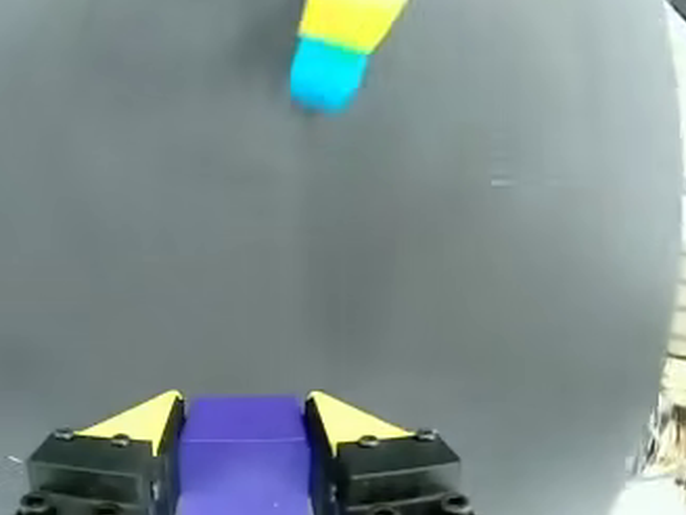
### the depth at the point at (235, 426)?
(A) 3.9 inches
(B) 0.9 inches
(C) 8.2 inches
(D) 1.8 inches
(A) 3.9 inches

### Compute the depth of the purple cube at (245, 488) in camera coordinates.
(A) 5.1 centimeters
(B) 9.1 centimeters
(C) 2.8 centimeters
(B) 9.1 centimeters

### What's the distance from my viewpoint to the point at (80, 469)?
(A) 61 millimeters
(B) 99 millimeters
(A) 61 millimeters

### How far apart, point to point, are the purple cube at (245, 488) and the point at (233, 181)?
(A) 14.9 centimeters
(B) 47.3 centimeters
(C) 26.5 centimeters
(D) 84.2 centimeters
(A) 14.9 centimeters

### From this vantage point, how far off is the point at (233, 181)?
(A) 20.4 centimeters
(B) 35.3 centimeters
(A) 20.4 centimeters

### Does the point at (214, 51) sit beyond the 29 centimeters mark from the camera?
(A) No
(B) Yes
(A) No

